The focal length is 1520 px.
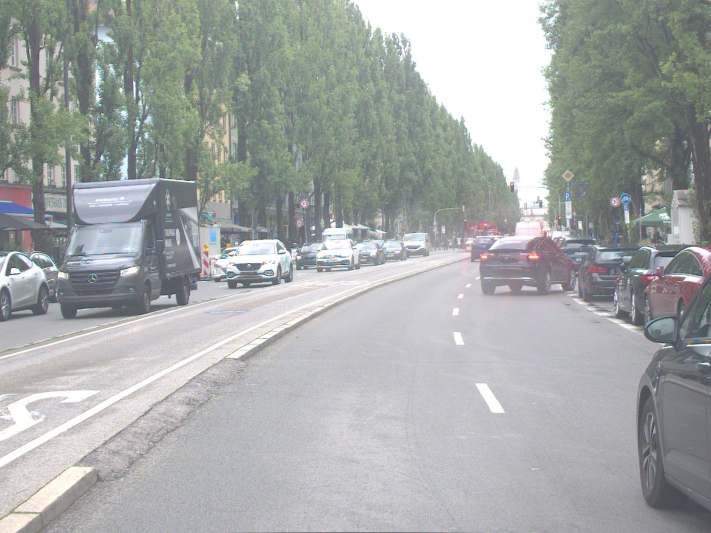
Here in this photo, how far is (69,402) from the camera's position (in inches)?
557

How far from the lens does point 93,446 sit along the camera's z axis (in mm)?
10684

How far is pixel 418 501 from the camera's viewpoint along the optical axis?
903cm

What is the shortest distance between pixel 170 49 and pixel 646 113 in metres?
30.2

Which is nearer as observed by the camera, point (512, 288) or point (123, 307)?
point (123, 307)

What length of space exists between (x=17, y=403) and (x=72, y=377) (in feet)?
8.72

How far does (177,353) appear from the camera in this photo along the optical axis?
2042cm

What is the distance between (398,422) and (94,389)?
3.91 meters

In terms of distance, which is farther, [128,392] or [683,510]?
[128,392]

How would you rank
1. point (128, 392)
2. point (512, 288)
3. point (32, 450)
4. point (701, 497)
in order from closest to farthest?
point (701, 497), point (32, 450), point (128, 392), point (512, 288)

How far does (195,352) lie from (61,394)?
540 cm

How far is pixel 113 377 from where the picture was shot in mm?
16840

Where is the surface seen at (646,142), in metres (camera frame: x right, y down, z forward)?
(10.62, -4.50, 55.70)

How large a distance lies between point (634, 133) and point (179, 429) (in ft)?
156

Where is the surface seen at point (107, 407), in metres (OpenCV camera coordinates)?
(-2.17, 1.23, 13.31)

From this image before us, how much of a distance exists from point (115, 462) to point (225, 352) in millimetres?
9981

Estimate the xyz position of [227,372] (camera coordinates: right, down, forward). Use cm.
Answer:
(-143, 117, 1696)

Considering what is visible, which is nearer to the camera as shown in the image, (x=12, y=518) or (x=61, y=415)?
(x=12, y=518)

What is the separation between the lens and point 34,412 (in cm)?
1334

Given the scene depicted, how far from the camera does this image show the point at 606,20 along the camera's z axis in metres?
55.4

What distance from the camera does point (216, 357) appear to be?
1910 cm

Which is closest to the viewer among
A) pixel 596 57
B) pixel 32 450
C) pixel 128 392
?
pixel 32 450

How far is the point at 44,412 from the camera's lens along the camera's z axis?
43.4 feet
